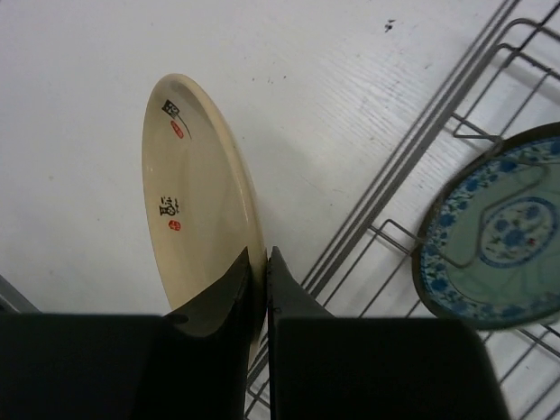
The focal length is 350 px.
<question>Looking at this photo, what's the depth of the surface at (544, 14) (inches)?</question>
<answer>11.0 inches</answer>
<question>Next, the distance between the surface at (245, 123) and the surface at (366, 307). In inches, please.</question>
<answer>8.0 inches</answer>
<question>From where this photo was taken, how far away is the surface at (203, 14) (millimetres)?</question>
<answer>329 millimetres</answer>
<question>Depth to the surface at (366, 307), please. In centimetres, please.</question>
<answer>32.1 centimetres</answer>
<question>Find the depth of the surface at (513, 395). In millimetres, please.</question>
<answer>305 millimetres</answer>
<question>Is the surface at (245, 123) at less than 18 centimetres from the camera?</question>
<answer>No</answer>
